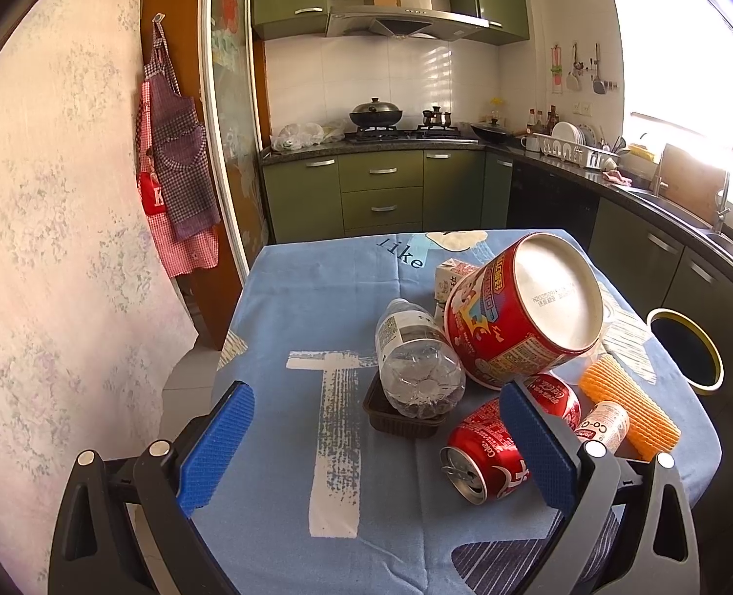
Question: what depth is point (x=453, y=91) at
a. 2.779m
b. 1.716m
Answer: b

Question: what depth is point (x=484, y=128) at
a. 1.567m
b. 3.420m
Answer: a

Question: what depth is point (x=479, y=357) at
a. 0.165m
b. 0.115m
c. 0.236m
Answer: c

